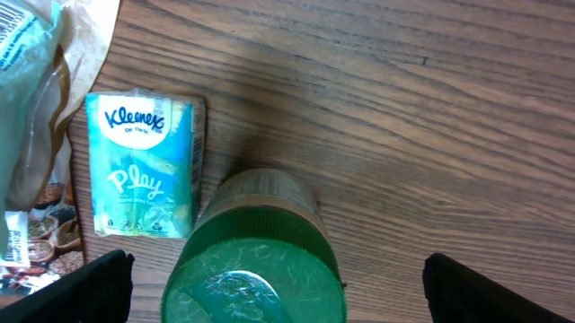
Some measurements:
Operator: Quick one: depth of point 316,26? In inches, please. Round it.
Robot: 6
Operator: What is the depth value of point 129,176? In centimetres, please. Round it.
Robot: 15
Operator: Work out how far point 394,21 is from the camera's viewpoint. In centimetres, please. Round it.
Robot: 16
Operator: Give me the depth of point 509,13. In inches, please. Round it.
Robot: 6
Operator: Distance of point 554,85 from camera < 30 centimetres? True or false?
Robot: true
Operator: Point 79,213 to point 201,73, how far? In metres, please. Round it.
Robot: 0.11
